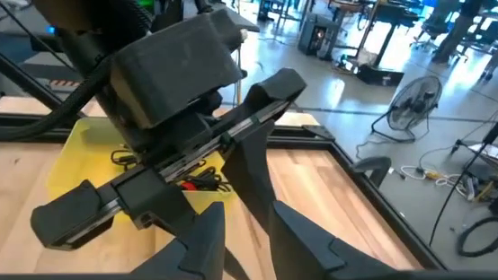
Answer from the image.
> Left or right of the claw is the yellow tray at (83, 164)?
left
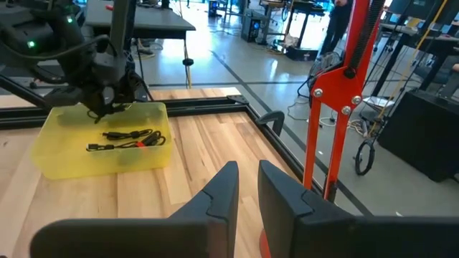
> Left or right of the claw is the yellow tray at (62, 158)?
left
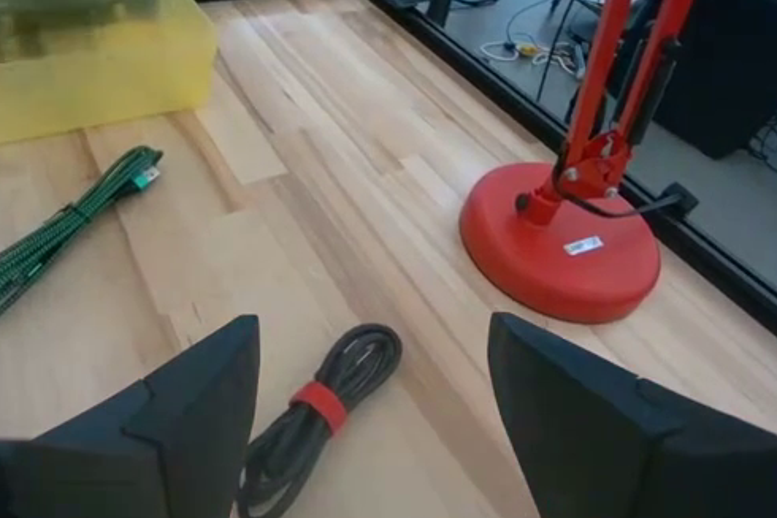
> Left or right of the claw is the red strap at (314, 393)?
left
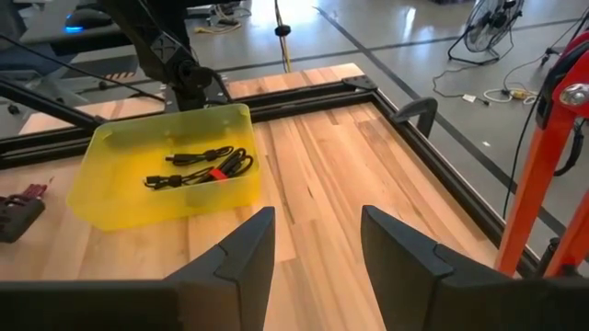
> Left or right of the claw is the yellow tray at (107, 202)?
left
